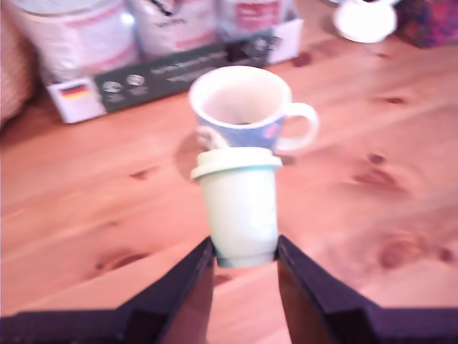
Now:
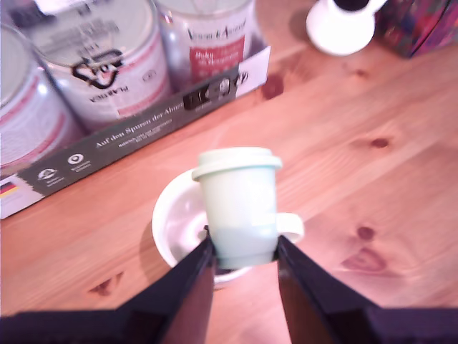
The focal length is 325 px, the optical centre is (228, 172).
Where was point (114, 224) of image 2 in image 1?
[158, 135]
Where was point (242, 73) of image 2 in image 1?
[276, 38]
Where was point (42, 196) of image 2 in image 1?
[106, 110]
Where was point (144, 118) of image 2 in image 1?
[194, 57]
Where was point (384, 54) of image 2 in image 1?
[403, 44]
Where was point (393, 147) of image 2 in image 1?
[408, 104]
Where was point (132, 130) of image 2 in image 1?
[183, 66]
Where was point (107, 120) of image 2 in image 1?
[166, 52]
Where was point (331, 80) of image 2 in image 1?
[354, 58]
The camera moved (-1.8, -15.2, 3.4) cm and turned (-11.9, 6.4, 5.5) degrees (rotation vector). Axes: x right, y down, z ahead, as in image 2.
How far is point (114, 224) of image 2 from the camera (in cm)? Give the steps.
In image 1: (158, 135)
Lens distortion: small
With the camera's turn undone = (158, 135) rotated by (11.9, -6.4, -5.5) degrees = (108, 71)
Parallax in y = 71 − 224 = -153 px
Pixels from centre = 71 − 172 = -101 px
Depth = (focal length × move down − pixels from centre × move ahead) / parallax = (325 × (-15.2) − (-101) × 3.4) / (-153) = (-4940 − (-343.4)) / (-153) = -4596.6 / (-153) = 30.0 cm
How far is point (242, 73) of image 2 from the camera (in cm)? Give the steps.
In image 1: (276, 38)
Lens distortion: small
With the camera's turn undone = (276, 38) rotated by (11.9, -6.4, -5.5) degrees = (225, -51)
Parallax in y = -51 − 73 = -124 px
Pixels from centre = -51 − 172 = -223 px
Depth = (focal length × move down − pixels from centre × move ahead) / parallax = (325 × (-15.2) − (-223) × 3.4) / (-124) = (-4940 − (-758.2)) / (-124) = -4181.8 / (-124) = 33.7 cm
